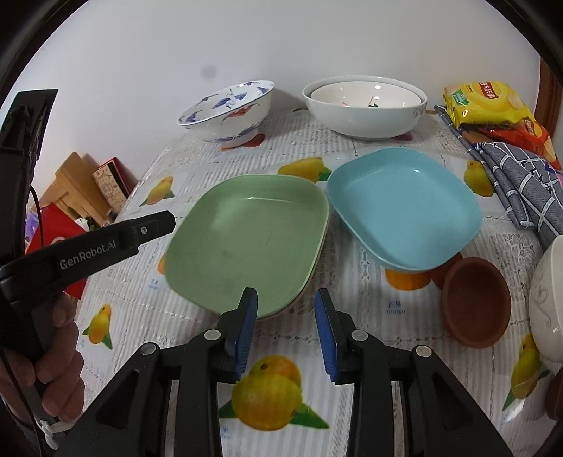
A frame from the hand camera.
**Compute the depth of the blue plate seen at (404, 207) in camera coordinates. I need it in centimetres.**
Approx. 19.1cm.

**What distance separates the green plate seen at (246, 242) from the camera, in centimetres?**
Approx. 20.6cm.

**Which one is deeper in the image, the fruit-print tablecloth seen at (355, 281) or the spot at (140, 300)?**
The spot at (140, 300).

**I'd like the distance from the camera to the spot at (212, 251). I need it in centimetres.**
Approx. 20.8cm.

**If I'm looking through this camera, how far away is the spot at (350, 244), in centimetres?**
Approx. 18.9cm.

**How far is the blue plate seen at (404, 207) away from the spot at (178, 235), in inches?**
Approx. 8.8in.

